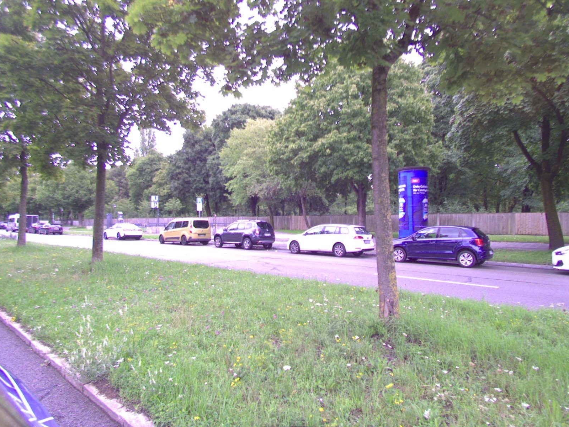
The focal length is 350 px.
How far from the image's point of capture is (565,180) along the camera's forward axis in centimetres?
1920

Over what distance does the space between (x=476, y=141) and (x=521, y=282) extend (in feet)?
21.7

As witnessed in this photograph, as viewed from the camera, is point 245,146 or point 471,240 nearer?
point 471,240

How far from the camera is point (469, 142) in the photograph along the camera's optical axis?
12.7 meters

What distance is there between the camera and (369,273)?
9970mm

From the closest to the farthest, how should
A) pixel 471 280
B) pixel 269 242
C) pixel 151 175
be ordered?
pixel 471 280, pixel 269 242, pixel 151 175

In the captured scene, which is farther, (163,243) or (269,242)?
(163,243)

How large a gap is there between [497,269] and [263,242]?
1173 centimetres

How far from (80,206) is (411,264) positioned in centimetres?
6307

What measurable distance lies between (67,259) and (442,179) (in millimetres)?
35076

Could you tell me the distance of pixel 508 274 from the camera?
10.3 metres

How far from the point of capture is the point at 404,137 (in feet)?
67.9

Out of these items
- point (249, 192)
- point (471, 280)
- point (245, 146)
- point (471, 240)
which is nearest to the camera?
point (471, 280)

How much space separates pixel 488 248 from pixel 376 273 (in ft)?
15.3

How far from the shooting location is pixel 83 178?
199 ft

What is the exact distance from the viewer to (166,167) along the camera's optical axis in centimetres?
7184

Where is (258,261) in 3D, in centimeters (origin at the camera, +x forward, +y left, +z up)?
(1388, 103, -180)

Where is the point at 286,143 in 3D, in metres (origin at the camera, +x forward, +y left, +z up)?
(23.72, -0.13, 4.58)

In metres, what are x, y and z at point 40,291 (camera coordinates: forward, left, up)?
(6.40, 4.26, -1.33)

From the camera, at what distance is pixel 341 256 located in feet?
51.3

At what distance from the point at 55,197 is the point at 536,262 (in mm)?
65591

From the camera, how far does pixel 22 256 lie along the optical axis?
1249 centimetres

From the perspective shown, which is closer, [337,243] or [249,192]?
[337,243]
